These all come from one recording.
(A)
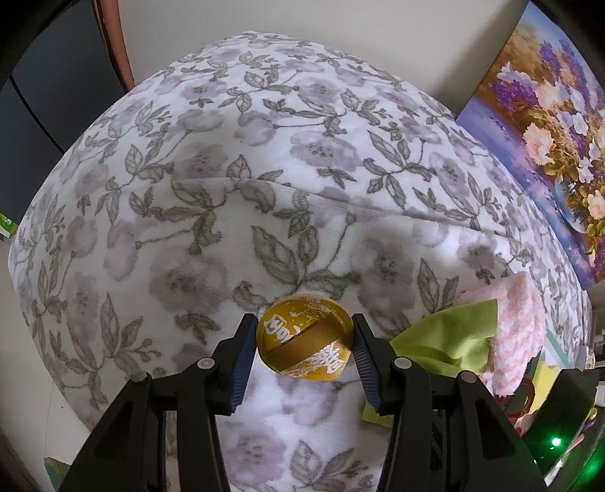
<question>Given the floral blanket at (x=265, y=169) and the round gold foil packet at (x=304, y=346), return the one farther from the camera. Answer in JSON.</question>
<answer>{"value": "floral blanket"}</answer>
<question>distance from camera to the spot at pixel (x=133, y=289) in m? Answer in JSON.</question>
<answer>{"value_m": 0.164}</answer>
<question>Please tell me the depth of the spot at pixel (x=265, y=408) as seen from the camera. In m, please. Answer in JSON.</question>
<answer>{"value_m": 0.153}</answer>
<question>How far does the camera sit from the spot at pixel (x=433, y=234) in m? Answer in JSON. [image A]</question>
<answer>{"value_m": 0.201}</answer>
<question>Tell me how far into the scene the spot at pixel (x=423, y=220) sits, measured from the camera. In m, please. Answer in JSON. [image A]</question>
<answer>{"value_m": 0.198}</answer>
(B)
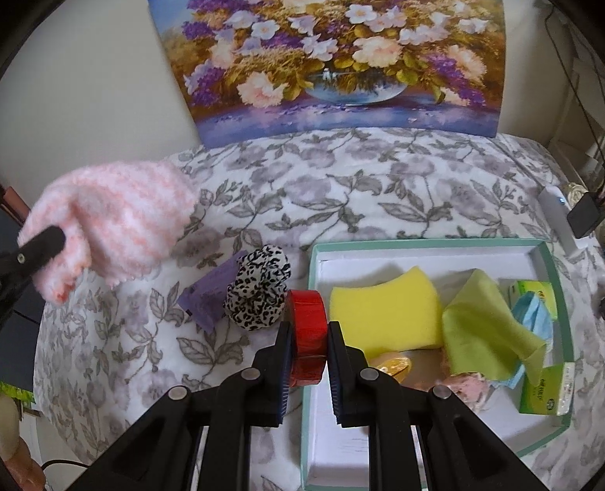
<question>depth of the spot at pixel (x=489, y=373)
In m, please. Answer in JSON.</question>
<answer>{"value_m": 0.130}</answer>
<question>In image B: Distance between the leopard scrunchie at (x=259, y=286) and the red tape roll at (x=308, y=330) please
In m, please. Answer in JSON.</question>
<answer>{"value_m": 0.119}</answer>
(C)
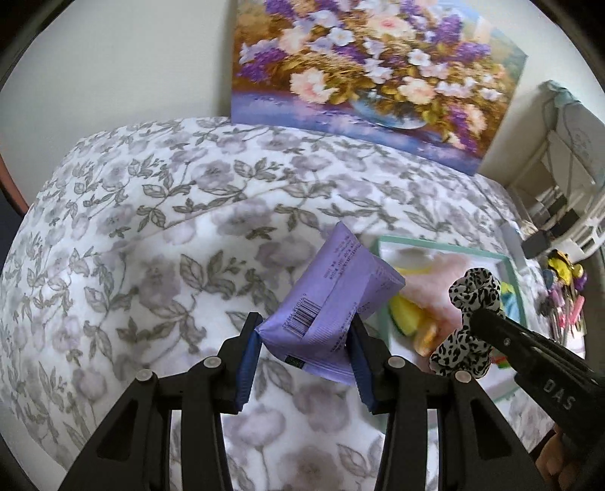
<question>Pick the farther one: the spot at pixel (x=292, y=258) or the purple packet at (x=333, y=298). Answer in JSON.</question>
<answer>{"value": "spot at pixel (x=292, y=258)"}</answer>
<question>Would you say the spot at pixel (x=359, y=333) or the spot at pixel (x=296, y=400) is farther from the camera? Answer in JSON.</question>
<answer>{"value": "spot at pixel (x=296, y=400)"}</answer>
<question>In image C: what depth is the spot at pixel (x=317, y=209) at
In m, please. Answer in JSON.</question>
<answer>{"value_m": 0.310}</answer>
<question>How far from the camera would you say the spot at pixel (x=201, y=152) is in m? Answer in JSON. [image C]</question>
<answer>{"value_m": 0.344}</answer>
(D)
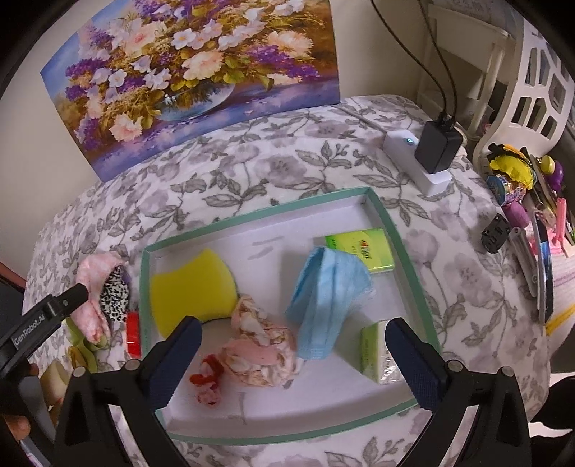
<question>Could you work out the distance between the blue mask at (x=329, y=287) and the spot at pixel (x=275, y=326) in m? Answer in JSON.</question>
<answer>{"value_m": 0.058}</answer>
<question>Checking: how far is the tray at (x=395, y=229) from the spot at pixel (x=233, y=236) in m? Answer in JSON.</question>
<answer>{"value_m": 0.183}</answer>
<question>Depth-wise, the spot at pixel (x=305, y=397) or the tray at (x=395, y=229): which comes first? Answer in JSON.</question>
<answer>{"value": "spot at pixel (x=305, y=397)"}</answer>
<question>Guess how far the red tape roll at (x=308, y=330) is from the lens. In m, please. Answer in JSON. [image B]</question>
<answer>{"value_m": 0.104}</answer>
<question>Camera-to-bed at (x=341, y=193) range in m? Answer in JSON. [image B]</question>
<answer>{"value_m": 0.297}</answer>
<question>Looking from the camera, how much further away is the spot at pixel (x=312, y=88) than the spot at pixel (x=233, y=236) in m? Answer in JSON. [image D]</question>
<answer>{"value_m": 0.078}</answer>
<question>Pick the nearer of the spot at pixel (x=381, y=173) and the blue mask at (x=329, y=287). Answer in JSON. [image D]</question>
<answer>{"value": "blue mask at (x=329, y=287)"}</answer>
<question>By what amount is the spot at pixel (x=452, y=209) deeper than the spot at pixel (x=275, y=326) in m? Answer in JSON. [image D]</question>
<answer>{"value_m": 0.060}</answer>
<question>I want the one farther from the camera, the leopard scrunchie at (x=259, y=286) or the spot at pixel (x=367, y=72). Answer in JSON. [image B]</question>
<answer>{"value": "spot at pixel (x=367, y=72)"}</answer>
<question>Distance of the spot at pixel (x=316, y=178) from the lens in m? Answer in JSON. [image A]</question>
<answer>{"value_m": 0.213}</answer>
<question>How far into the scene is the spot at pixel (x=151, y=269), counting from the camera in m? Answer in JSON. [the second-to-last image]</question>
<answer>{"value_m": 0.237}</answer>
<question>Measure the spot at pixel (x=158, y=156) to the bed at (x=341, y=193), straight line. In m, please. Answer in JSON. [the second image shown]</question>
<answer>{"value_m": 0.498}</answer>
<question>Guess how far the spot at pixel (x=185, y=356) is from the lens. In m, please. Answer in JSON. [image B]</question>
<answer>{"value_m": 0.228}</answer>
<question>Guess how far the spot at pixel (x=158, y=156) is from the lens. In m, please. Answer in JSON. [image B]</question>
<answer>{"value_m": 0.510}</answer>
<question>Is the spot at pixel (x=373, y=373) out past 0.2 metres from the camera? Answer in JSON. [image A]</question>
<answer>{"value": false}</answer>
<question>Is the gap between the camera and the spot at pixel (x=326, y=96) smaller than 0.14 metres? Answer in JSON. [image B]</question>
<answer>{"value": false}</answer>
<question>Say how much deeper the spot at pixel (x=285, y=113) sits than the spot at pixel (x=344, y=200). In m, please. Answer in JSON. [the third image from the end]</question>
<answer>{"value_m": 0.085}</answer>
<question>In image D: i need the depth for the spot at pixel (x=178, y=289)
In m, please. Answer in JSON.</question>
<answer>{"value_m": 0.205}</answer>
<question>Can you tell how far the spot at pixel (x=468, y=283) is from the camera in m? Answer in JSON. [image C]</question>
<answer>{"value_m": 0.138}</answer>
